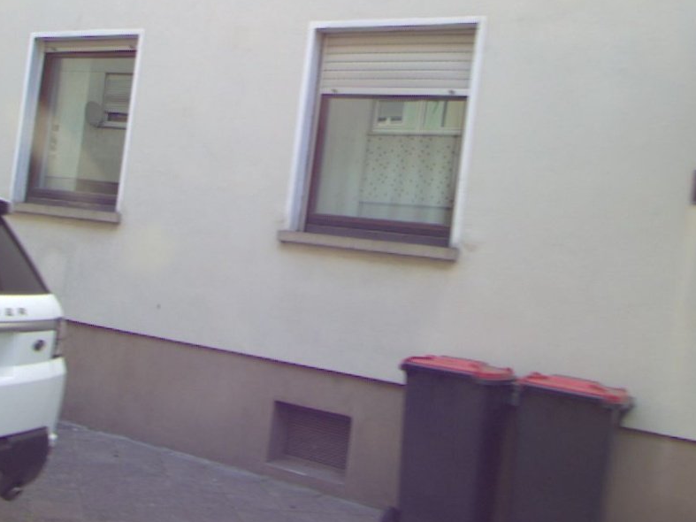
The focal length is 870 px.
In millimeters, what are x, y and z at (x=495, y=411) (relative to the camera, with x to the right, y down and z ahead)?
(811, 816, 5035)

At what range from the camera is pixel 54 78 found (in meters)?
7.63

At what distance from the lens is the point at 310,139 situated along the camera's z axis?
6.29 m

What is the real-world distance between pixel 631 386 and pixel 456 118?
2.20 m

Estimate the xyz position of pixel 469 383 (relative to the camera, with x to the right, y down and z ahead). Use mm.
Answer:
(631, 634, 4795)

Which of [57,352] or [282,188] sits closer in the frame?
[57,352]

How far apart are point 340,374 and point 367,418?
338 mm

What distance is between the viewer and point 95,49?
7235 mm

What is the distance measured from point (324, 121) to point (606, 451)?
2.94 meters

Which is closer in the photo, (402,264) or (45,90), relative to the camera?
(402,264)

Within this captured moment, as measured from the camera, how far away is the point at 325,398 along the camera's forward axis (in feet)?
19.7

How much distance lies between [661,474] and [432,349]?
58.1 inches

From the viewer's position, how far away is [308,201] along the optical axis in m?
6.34

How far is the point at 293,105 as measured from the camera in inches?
247

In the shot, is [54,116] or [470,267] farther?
[54,116]

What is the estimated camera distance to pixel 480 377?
4.88 meters

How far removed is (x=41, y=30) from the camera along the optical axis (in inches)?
290

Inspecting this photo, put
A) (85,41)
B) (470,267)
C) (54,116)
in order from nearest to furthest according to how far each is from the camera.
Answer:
(470,267), (85,41), (54,116)

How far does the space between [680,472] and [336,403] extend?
83.7 inches

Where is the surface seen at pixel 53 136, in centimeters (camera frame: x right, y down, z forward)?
(-275, -111, 785)

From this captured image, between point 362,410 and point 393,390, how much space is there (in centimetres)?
26

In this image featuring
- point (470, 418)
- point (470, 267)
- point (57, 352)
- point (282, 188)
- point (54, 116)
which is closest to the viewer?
point (57, 352)

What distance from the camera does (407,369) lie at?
577 cm
